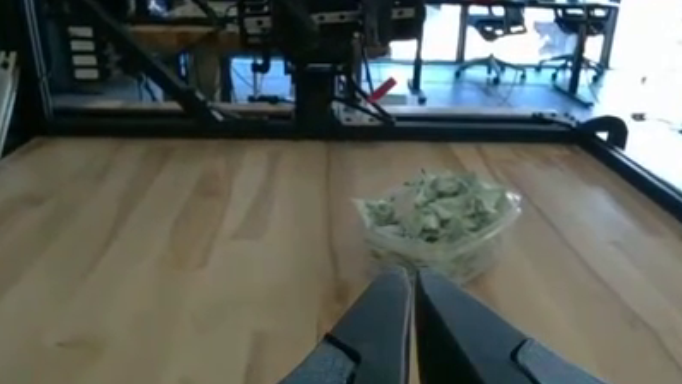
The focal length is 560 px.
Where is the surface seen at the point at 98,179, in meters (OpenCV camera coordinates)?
(-0.257, -0.013, 0.607)

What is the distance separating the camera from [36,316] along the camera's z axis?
1.244 ft

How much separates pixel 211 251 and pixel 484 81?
4.492m

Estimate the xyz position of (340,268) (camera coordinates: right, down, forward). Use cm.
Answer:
(0.0, 6.1, 44.5)

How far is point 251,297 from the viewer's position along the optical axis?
1.326 ft

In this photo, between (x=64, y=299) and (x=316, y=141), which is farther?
(x=316, y=141)

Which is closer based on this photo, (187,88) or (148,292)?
(148,292)

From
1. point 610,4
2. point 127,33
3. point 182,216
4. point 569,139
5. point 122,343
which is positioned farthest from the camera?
point 610,4

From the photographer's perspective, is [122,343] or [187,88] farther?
[187,88]

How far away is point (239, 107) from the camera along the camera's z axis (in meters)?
0.833

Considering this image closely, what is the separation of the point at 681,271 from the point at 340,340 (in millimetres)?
469

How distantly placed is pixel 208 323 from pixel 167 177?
0.280 metres

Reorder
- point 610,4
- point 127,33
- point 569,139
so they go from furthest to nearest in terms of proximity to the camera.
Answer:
1. point 610,4
2. point 569,139
3. point 127,33

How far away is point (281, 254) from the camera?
0.461 m

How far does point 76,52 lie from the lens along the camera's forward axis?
5.951 ft

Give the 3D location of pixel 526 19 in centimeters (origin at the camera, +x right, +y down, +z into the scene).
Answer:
(152.7, -141.0, 453.0)

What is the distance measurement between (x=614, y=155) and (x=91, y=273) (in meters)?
0.592

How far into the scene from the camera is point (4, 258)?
0.449 m

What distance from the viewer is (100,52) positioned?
72.13 inches

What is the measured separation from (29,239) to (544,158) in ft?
1.887

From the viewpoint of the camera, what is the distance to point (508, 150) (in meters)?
0.733

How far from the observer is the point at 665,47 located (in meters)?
4.512

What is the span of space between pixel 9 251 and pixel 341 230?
0.893ft
